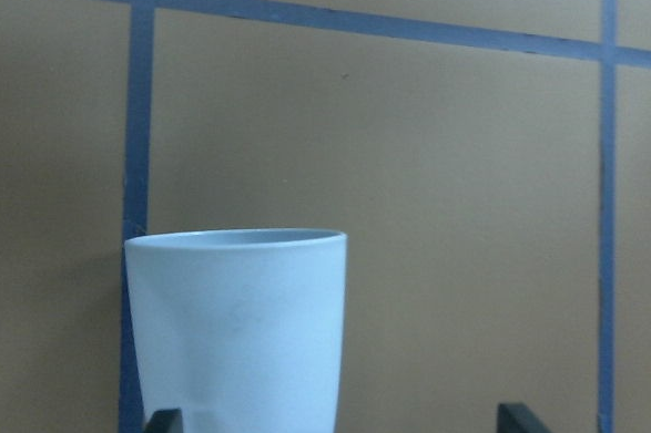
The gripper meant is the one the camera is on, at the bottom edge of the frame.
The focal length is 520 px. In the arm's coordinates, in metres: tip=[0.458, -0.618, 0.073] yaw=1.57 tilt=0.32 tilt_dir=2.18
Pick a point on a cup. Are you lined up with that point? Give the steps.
Cup: pixel (237, 308)
Spot straight below the gripper: (315, 400)
Offset right in the picture ≈ -0.029 m
Offset up in the picture ≈ 0.034 m
Picture right, in the arm's axes = (cos(yaw), sin(yaw)) = (cos(1.57), sin(1.57)) = (0.001, 1.000)
Picture up, in the arm's axes = (-sin(yaw), cos(yaw)) = (-1.000, 0.001)
Move = offset right · picture right + offset up · picture up = -0.029 · (0.001, 1.000) + 0.034 · (-1.000, 0.001) = (-0.034, -0.029) m
Target = tip + move = (0.458, -0.618) + (-0.034, -0.029) = (0.424, -0.647) m
Distance to move = √((-0.034)² + (-0.029)²) = 0.045 m
Lined up (within 0.02 m)? 0.045 ≥ 0.02, so no
